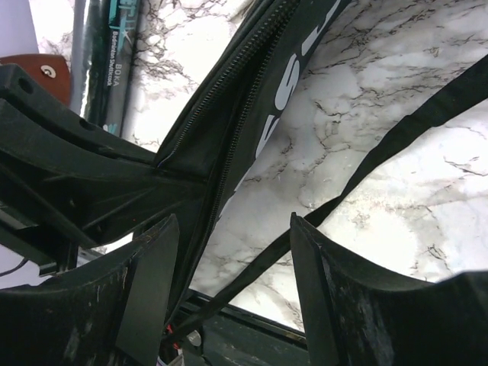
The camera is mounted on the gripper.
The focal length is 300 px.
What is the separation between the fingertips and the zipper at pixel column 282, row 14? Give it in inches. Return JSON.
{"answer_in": 3.8}
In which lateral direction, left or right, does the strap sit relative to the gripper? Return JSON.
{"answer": "right"}
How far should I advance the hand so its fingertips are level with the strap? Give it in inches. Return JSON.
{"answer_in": 3.8}
